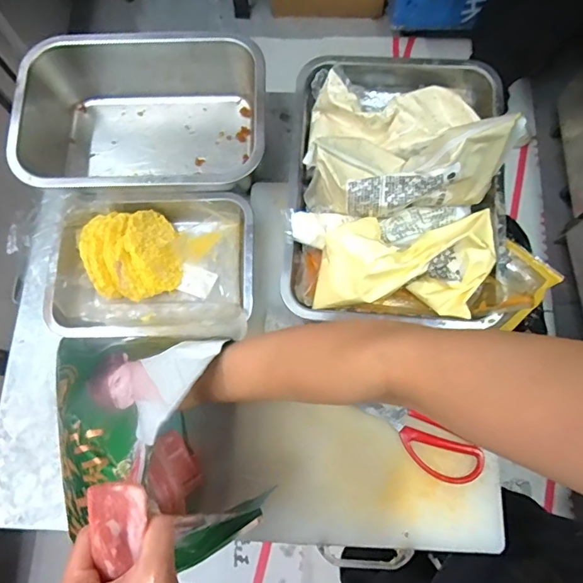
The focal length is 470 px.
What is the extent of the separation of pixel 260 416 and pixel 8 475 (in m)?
0.313

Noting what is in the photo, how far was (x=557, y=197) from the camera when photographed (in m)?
1.439

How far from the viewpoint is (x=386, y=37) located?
63.08 inches

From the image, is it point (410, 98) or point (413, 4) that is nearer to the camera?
point (410, 98)

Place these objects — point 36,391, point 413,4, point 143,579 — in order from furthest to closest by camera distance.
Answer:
point 413,4
point 36,391
point 143,579

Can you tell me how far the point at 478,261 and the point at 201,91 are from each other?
44.3 cm

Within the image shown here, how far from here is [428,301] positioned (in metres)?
0.549

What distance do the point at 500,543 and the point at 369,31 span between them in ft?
5.263

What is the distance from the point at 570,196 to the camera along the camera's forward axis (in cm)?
137.9

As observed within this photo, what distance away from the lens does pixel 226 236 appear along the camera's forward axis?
0.609 metres

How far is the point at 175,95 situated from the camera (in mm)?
674

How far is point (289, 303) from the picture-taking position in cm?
54.6

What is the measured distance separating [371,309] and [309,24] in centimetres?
140.9

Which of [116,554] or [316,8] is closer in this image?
[116,554]

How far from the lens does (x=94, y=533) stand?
31.8 centimetres

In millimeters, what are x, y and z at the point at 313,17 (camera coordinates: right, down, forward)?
(74, -938, 1604)

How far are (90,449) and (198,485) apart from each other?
0.440 feet

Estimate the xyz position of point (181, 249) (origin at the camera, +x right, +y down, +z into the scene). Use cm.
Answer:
(-14.3, -5.5, 61.0)

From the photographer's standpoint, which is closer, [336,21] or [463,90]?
[463,90]

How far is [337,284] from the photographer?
1.771ft

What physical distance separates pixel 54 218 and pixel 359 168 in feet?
1.232

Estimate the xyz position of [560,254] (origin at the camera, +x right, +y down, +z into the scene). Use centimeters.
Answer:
(81.5, -11.2, 142.4)

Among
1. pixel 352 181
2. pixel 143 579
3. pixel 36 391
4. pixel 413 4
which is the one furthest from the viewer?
pixel 413 4
